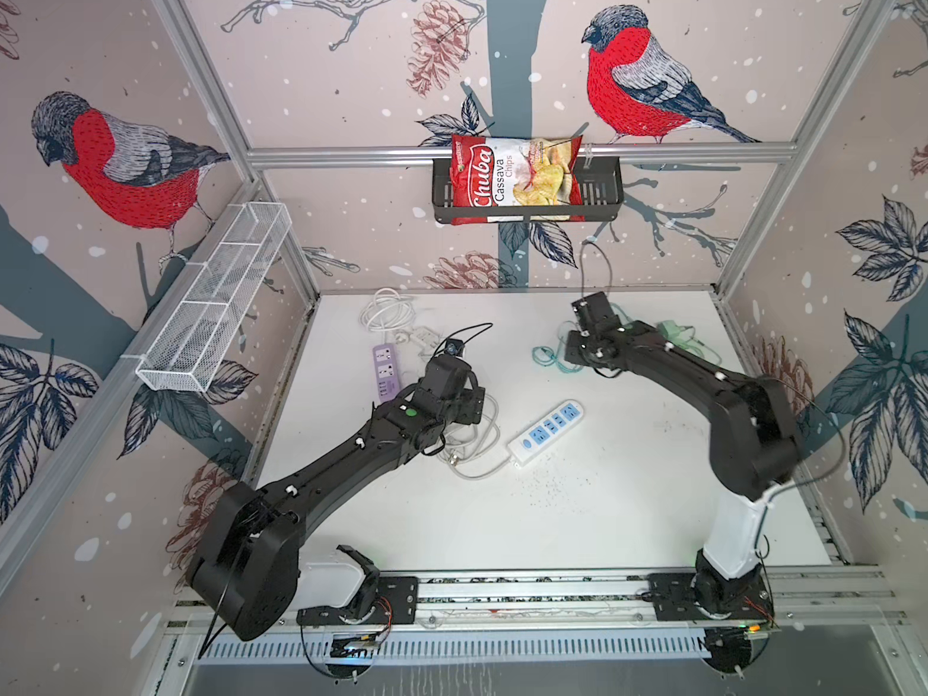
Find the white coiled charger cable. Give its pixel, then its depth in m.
(394, 311), 1.195 m
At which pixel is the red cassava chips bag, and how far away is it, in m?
(485, 170), 0.909 m
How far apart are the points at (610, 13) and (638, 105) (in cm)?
18.4
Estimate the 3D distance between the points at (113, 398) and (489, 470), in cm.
62.9
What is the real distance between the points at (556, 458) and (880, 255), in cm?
69.7
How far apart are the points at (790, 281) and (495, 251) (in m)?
0.722
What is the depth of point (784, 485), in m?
0.540
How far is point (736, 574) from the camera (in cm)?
62.5
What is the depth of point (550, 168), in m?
0.896
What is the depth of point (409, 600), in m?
0.738
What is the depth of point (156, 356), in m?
0.671
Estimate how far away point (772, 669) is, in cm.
69.0
